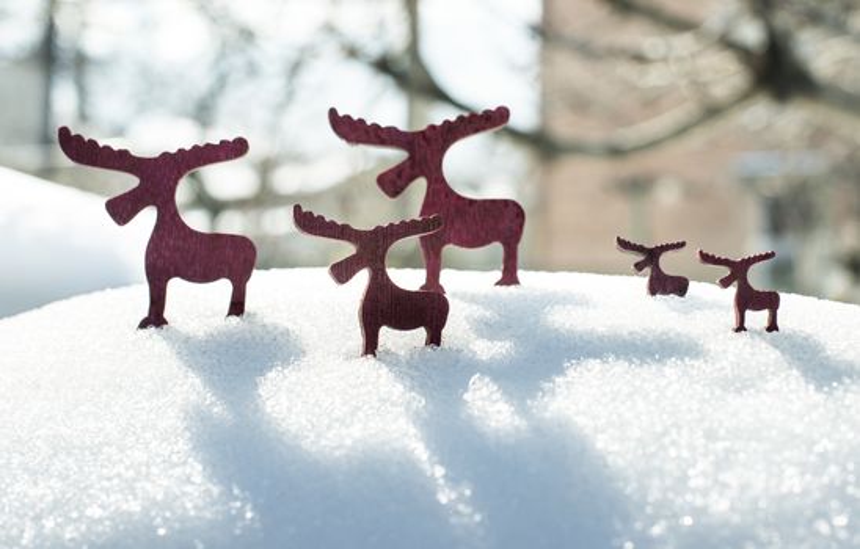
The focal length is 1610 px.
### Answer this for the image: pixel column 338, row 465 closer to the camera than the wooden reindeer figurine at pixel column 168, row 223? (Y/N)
Y.

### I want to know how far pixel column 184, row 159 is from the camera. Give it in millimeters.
It's about 702 mm away.

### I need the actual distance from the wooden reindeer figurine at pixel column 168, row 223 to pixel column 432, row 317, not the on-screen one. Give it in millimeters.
141 mm

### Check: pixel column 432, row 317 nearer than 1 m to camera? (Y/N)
Y.

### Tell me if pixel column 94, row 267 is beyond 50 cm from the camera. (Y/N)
Y.

